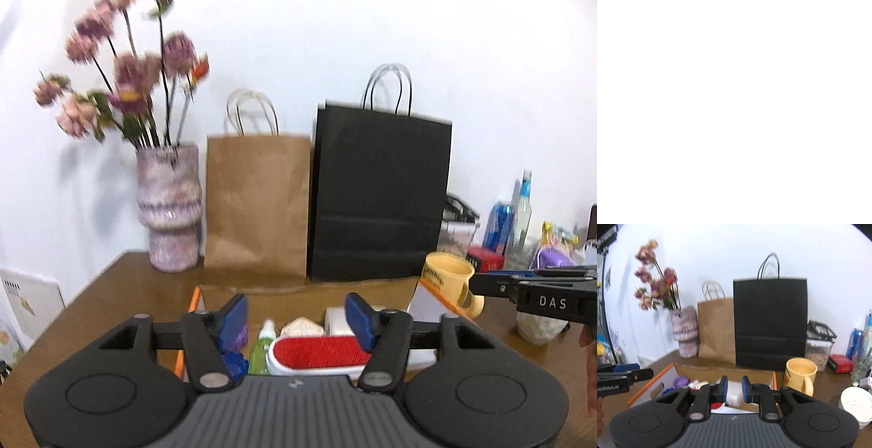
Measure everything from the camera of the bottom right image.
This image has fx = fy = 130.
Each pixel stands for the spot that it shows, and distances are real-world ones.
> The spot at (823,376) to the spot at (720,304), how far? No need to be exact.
about 49 cm
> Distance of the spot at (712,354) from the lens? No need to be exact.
about 57 cm
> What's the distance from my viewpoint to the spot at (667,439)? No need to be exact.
about 4 cm
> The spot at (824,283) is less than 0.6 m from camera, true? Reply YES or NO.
YES
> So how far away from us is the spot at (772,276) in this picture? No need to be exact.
about 43 cm
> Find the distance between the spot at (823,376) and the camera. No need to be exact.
about 38 cm
